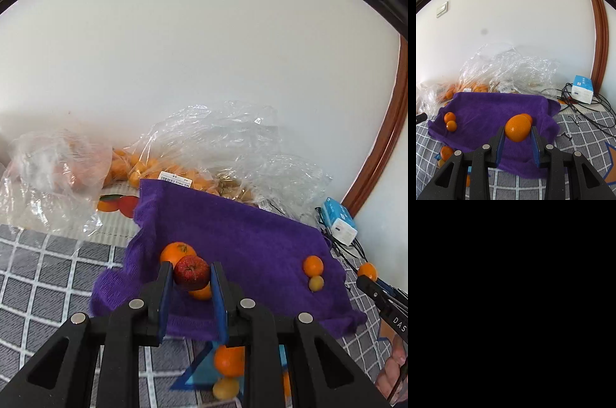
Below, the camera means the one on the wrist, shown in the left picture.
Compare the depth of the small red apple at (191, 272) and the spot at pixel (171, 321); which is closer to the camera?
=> the small red apple at (191, 272)
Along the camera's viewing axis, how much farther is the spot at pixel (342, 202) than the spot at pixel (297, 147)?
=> 15.5 cm
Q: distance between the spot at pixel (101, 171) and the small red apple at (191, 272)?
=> 21.0 cm
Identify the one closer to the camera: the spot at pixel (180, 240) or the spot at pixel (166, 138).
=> the spot at pixel (180, 240)
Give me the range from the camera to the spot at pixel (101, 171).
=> 24.4 cm
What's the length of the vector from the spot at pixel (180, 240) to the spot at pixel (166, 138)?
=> 18.4 cm
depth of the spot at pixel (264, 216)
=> 32.8 cm
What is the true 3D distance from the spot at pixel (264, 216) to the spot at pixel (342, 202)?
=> 49.6 cm
